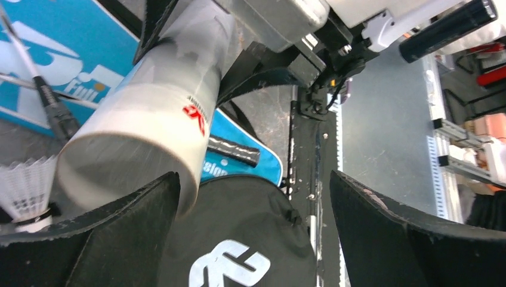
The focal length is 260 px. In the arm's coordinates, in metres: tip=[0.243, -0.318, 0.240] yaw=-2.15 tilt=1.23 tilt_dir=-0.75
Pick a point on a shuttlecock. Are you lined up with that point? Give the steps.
Shuttlecock: pixel (27, 177)
Going straight down, the gripper lands at: (178, 205)
Error right in the picture: about -0.149 m
Error up in the picture: about 0.016 m
Picture right, in the arm's axes = (cos(yaw), sin(yaw)) = (cos(-2.15), sin(-2.15)) = (-0.547, -0.837)
Picture up, in the arm's axes = (-sin(yaw), cos(yaw)) = (0.837, -0.547)
Move = error right * picture right + error up * picture up = -0.149 * (-0.547, -0.837) + 0.016 * (0.837, -0.547) = (0.095, 0.116) m
Goal = tip + move = (0.243, -0.318) + (0.095, 0.116) = (0.338, -0.202) m
Length of the move = sqrt(0.095^2 + 0.116^2) = 0.150 m
Lined up (within 0.02 m)? 0.150 >= 0.02, so no
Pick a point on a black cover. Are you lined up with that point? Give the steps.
Black cover: pixel (243, 212)
Going straight down, the gripper lands at: (178, 205)
Error right in the picture: about 0.082 m
Error up in the picture: about -0.008 m
Picture right, in the arm's axes = (cos(yaw), sin(yaw)) = (cos(-2.15), sin(-2.15)) = (-0.547, -0.837)
Picture up, in the arm's axes = (-sin(yaw), cos(yaw)) = (0.837, -0.547)
Move = error right * picture right + error up * picture up = 0.082 * (-0.547, -0.837) + (-0.008) * (0.837, -0.547) = (-0.052, -0.064) m
Goal = tip + move = (0.243, -0.318) + (-0.052, -0.064) = (0.191, -0.382) m
Length of the move = sqrt((-0.052)^2 + (-0.064)^2) = 0.082 m
Lined up (within 0.02 m)? 0.082 >= 0.02, so no
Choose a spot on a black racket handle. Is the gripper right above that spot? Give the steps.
Black racket handle: pixel (244, 153)
Going straight down, the gripper lands at: (178, 205)
Error right in the picture: about 0.083 m
Error up in the picture: about 0.074 m
Picture right, in the arm's axes = (cos(yaw), sin(yaw)) = (cos(-2.15), sin(-2.15)) = (-0.547, -0.837)
Picture up, in the arm's axes = (-sin(yaw), cos(yaw)) = (0.837, -0.547)
Move = error right * picture right + error up * picture up = 0.083 * (-0.547, -0.837) + 0.074 * (0.837, -0.547) = (0.017, -0.110) m
Goal = tip + move = (0.243, -0.318) + (0.017, -0.110) = (0.260, -0.428) m
Length of the move = sqrt(0.017^2 + (-0.110)^2) = 0.111 m
Lined up (within 0.02 m)? 0.111 >= 0.02, so no
